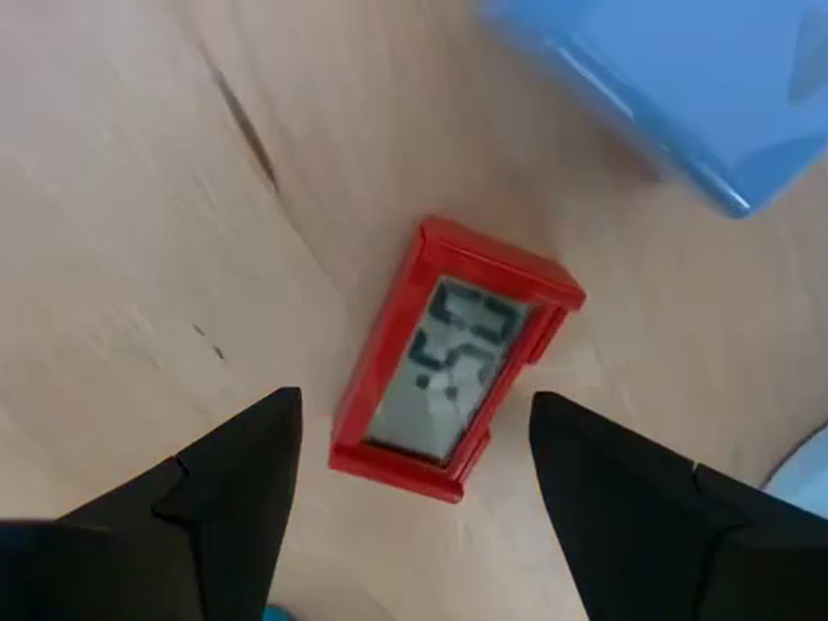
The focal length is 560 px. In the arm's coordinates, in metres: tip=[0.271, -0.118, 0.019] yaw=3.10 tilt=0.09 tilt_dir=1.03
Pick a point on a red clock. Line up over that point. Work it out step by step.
Red clock: at (456, 361)
Where the gripper would land: (410, 366)
Error right in the image ≈ 0.010 m
Error up in the image ≈ 0.001 m
Image right, in the arm's axes = (cos(yaw), sin(yaw)) = (cos(3.10), sin(3.10)) = (-0.999, 0.042)
Image up, in the arm's axes = (-sin(yaw), cos(yaw)) = (-0.042, -0.999)
Move = error right · image right + error up · image up = 0.010 · (-0.999, 0.042) + 0.001 · (-0.042, -0.999) = (-0.010, -0.001) m
Target = tip + move = (0.271, -0.118) + (-0.010, -0.001) = (0.261, -0.119) m
Length of the move = √((-0.010)² + (-0.001)²) = 0.010 m
Lined up already (within 0.02 m)? 0.010 < 0.02, so yes
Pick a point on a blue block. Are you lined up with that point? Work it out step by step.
Blue block: at (685, 78)
Where the gripper would land: (410, 366)
Error right in the image ≈ 0.041 m
Error up in the image ≈ 0.060 m
Image right, in the arm's axes = (cos(yaw), sin(yaw)) = (cos(3.10), sin(3.10)) = (-0.999, 0.042)
Image up, in the arm's axes = (-sin(yaw), cos(yaw)) = (-0.042, -0.999)
Move = error right · image right + error up · image up = 0.041 · (-0.999, 0.042) + 0.060 · (-0.042, -0.999) = (-0.043, -0.058) m
Target = tip + move = (0.271, -0.118) + (-0.043, -0.058) = (0.228, -0.176) m
Length of the move = √((-0.043)² + (-0.058)²) = 0.072 m
Lined up (within 0.02 m)? 0.072 ≥ 0.02, so no
